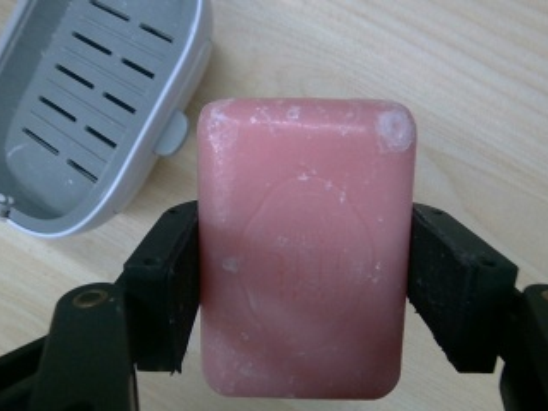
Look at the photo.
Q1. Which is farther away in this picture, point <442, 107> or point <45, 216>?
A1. point <442, 107>

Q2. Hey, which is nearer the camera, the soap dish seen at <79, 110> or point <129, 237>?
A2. the soap dish seen at <79, 110>

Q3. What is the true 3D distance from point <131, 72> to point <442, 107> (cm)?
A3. 14.8 cm

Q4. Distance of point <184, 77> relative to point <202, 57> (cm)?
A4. 1.4 cm

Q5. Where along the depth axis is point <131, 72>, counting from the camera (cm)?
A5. 15.7 cm

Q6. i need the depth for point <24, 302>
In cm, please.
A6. 20.1 cm

